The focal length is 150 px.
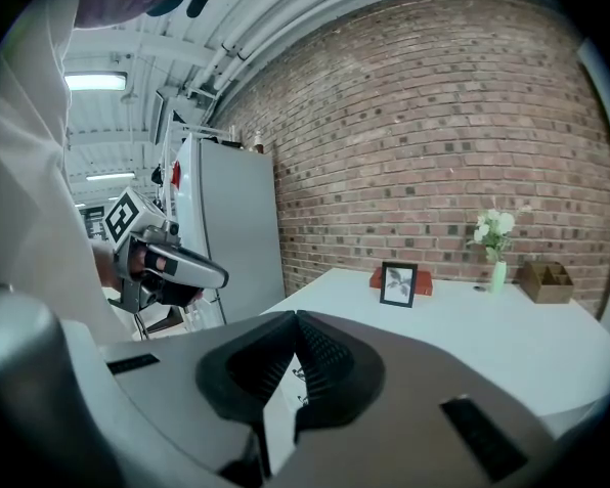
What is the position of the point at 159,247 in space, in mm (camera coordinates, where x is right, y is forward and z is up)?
(-179, 147, -5)

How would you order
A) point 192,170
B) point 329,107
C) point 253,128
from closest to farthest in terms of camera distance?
point 192,170 < point 329,107 < point 253,128

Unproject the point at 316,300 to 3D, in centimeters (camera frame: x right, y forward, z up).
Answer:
(4.6, 58.6, -21.9)

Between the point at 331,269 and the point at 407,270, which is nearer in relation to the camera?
the point at 407,270

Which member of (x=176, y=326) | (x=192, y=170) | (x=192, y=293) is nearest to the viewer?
(x=192, y=293)

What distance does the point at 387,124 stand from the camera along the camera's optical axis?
1.902ft

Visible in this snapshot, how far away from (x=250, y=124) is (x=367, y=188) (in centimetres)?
122.1

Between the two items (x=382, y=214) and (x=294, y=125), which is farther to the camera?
(x=294, y=125)

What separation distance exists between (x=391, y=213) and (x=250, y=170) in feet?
2.66

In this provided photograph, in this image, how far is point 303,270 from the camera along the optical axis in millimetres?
1082

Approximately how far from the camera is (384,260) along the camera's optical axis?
0.74 meters

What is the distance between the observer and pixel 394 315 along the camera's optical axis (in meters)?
0.43

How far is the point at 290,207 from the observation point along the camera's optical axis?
1045 millimetres

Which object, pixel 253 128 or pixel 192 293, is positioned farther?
pixel 253 128

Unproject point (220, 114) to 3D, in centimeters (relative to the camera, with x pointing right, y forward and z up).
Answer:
(-106.6, 145.1, 165.4)

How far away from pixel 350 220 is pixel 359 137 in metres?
0.44

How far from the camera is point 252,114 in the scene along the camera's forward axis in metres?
1.10

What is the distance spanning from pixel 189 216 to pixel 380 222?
0.95 meters

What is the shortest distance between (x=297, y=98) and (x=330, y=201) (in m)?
0.77

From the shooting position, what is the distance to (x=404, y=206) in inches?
24.93

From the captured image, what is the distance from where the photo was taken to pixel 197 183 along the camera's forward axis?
2.001 ft

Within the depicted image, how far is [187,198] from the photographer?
25.19 inches

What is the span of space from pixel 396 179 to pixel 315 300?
64.2cm
